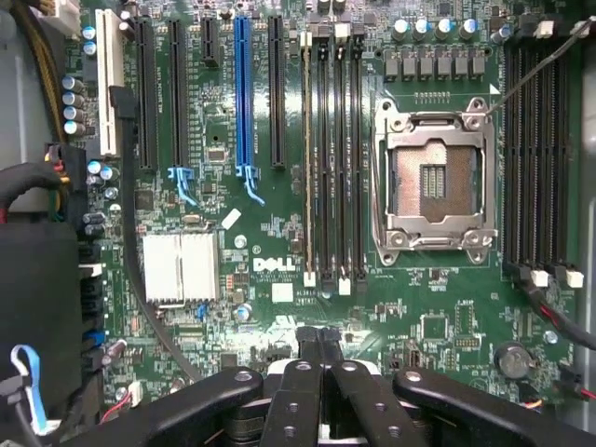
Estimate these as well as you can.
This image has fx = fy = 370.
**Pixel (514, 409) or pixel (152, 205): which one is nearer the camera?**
pixel (514, 409)

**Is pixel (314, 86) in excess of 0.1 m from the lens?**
yes

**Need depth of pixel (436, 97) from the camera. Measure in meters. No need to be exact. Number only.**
0.23

